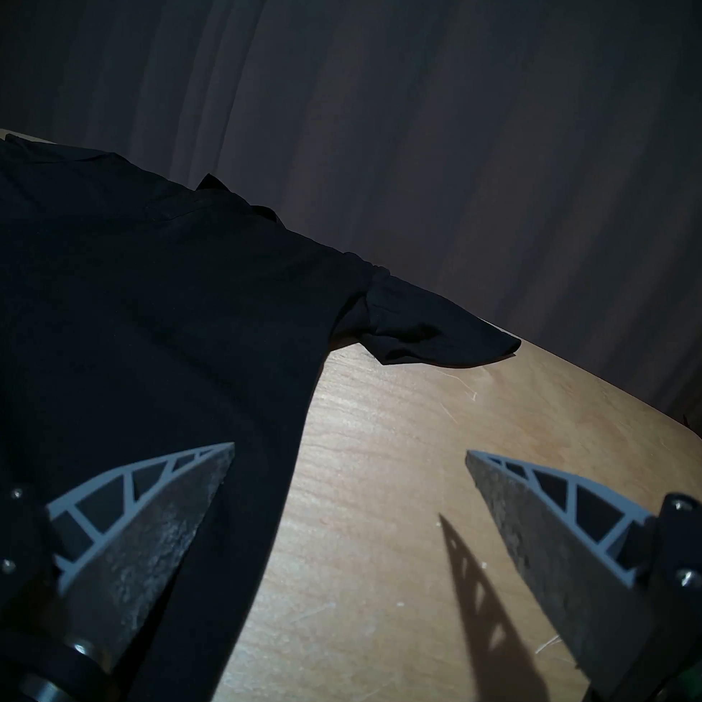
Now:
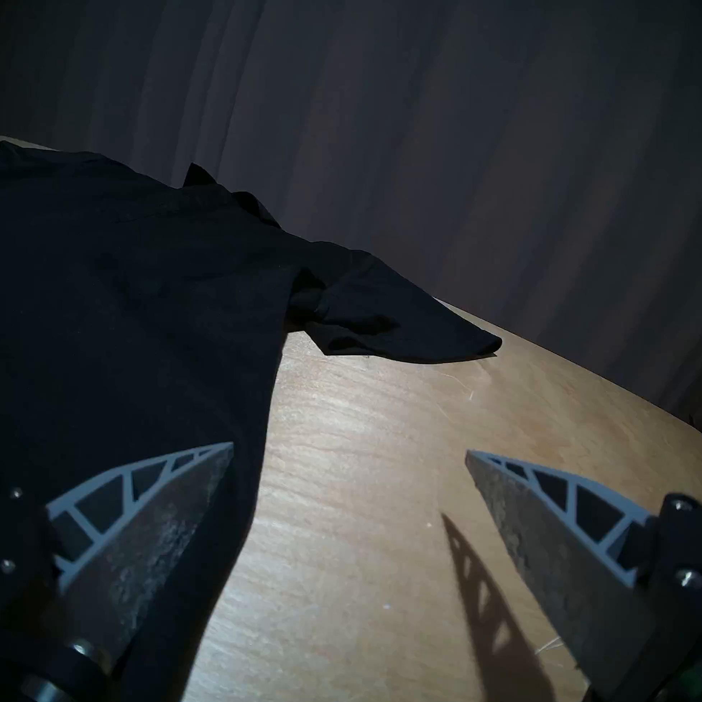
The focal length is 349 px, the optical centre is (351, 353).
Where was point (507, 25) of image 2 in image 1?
[508, 26]
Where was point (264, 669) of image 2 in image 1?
[286, 667]
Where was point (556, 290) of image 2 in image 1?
[553, 291]
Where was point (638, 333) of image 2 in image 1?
[634, 335]
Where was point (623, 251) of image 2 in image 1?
[620, 253]
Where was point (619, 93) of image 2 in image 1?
[619, 96]
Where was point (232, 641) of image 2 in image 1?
[254, 640]
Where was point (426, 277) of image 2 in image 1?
[424, 276]
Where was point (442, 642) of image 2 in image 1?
[454, 637]
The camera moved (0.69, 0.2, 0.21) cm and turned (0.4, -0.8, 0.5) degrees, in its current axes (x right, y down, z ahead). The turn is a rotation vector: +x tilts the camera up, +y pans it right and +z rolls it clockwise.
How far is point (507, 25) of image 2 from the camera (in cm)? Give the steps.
In image 1: (508, 26)
Lens distortion: too large to triangulate
Depth ≈ 67.0 cm
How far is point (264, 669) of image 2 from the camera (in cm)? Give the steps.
In image 1: (286, 667)
Lens distortion: too large to triangulate
Depth ≈ 7.5 cm
